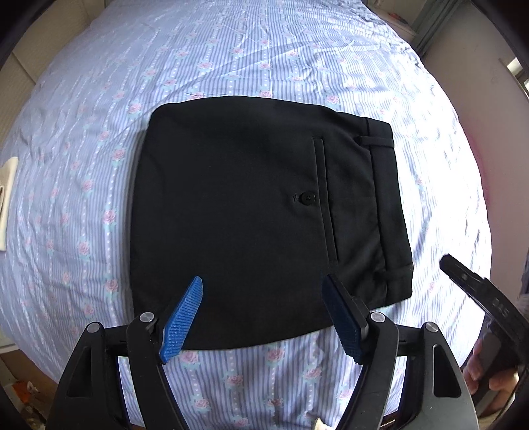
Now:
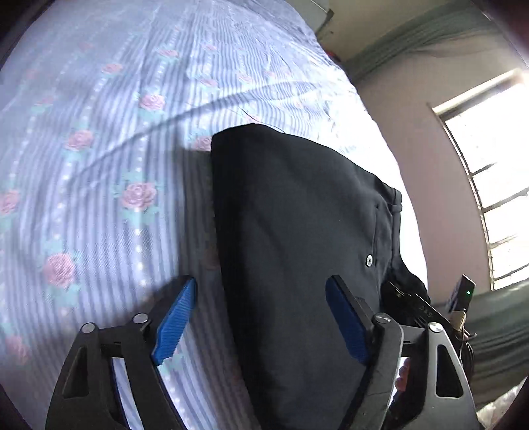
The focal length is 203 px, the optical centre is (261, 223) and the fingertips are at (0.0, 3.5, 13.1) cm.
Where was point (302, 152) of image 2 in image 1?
[194, 111]
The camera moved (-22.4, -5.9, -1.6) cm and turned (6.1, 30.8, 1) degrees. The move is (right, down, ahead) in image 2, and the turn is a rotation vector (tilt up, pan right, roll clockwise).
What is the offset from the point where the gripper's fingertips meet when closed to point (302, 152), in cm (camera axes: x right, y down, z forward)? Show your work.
In image 1: (194, 111)
Lens distortion: too large to triangulate
Estimated depth: about 15.6 cm
Right of the camera: about 3.3 cm
Down from the camera: about -5.8 cm
From the fingertips = (right, down, depth) - fingertips = (3.3, -5.8, 15.6) - (0.0, 3.5, 13.1) = (3.3, -9.3, 2.5) cm
Between the fingers? no
